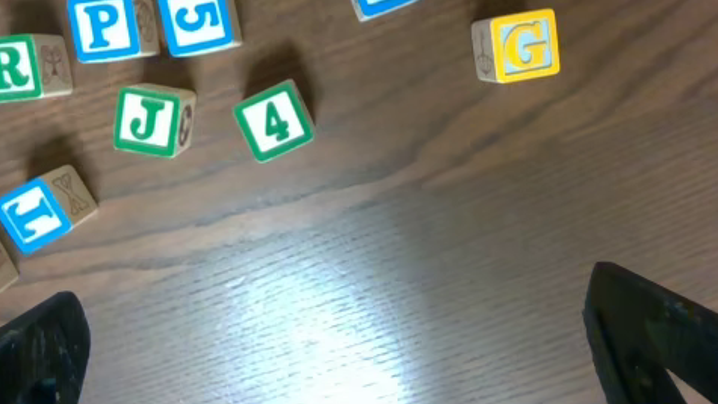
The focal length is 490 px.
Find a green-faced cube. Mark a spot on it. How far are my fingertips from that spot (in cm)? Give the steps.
Where the fingertips would meet: at (319, 320), depth ≈ 9.5 cm
Green-faced cube: at (20, 59), depth ≈ 22.7 cm
Ahead = object depth - fingertip depth = 22.7 - 9.5 = 13.2 cm
Right of the fingertips ≈ -14.0 cm
Down from the fingertips ≈ -7.2 cm
Total distance = √(ahead² + right² + down²) = √(13.2² + (-14.0)² + (-7.2)²) = 20.5 cm
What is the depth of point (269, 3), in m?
0.25
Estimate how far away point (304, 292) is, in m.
0.28
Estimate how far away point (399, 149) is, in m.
0.26
